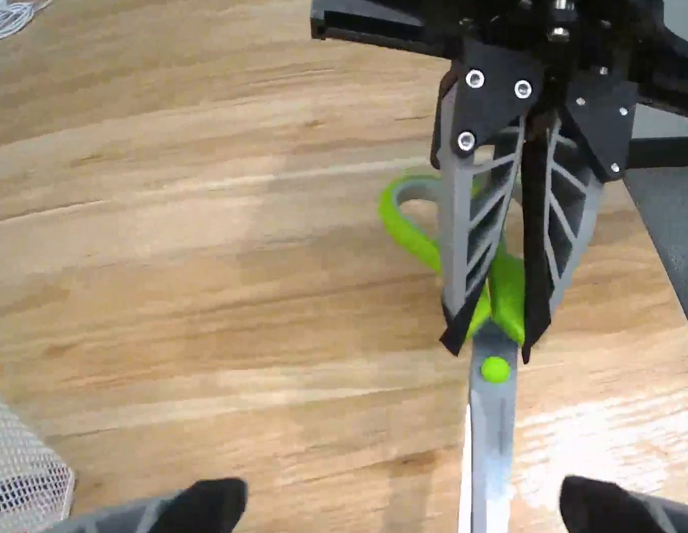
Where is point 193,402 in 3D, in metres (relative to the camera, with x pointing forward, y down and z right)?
(0.235, 0.063, -0.074)

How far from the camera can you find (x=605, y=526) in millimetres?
83

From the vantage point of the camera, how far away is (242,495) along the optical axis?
10.8 centimetres

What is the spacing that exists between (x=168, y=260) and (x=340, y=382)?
0.134 m

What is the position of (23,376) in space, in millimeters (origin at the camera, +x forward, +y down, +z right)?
(256, 55, -173)

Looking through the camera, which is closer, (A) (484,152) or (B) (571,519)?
(B) (571,519)

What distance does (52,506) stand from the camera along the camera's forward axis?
192mm

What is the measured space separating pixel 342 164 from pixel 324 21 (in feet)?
0.612

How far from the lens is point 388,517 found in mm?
190

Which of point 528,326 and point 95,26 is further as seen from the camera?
point 95,26

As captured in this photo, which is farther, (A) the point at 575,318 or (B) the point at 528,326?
(A) the point at 575,318

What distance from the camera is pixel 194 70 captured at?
17.72 inches

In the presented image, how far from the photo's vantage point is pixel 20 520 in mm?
169

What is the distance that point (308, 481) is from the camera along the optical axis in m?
0.204

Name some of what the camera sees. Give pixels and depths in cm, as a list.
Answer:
- closed silver blades [487, 487]: 13.0 cm

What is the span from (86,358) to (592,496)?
0.253 m

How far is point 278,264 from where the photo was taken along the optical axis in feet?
0.947

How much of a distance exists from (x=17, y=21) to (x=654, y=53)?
71.9 cm
